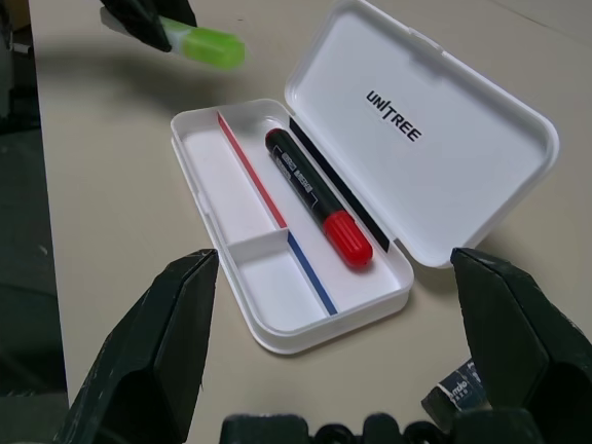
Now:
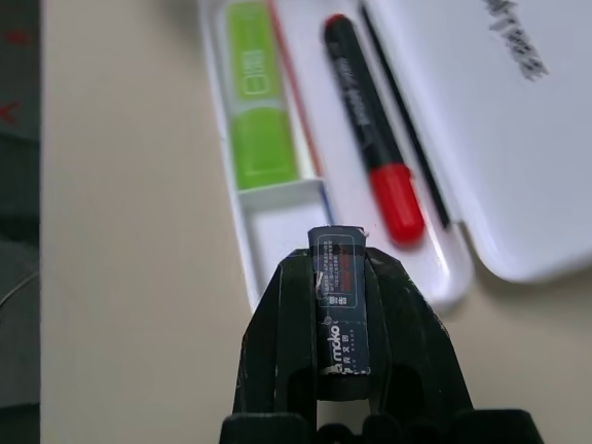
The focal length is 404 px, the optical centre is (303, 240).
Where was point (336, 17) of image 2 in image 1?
[274, 130]
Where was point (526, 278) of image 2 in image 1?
[449, 262]
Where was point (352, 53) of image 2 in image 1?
[290, 149]
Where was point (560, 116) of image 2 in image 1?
[436, 155]
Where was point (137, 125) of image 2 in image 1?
[135, 219]
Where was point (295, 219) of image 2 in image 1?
[273, 263]
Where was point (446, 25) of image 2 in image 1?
[351, 121]
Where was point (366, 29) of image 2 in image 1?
[296, 134]
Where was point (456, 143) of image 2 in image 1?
[378, 191]
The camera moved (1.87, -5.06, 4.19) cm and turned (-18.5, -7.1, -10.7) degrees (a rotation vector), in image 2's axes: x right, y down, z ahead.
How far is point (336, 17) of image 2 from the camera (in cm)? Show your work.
Same point in image 1: (274, 130)
Lens distortion: small
Without the rotation = (274, 130) rotated by (18.5, 7.1, 10.7) degrees = (362, -29)
Parallax in y = -29 - 17 = -46 px
Pixels from centre = -29 - 240 = -269 px
Depth = (focal length · move down - pixels from centre · move ahead) / parallax = (404 · (-5.06) - (-269) · 4.19) / (-46) = (-2044.24 - (-1127.11)) / (-46) = -917.13 / (-46) = 19.9 cm
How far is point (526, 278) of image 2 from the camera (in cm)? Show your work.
Same point in image 1: (449, 262)
Lens distortion: small
Without the rotation = (449, 262) rotated by (18.5, 7.1, 10.7) degrees = (519, 162)
Parallax in y = 162 - 278 = -116 px
Pixels from centre = 162 - 240 = -78 px
Depth = (focal length · move down - pixels from centre · move ahead) / parallax = (404 · (-5.06) - (-78) · 4.19) / (-116) = (-2044.24 - (-326.82)) / (-116) = -1717.42 / (-116) = 14.8 cm
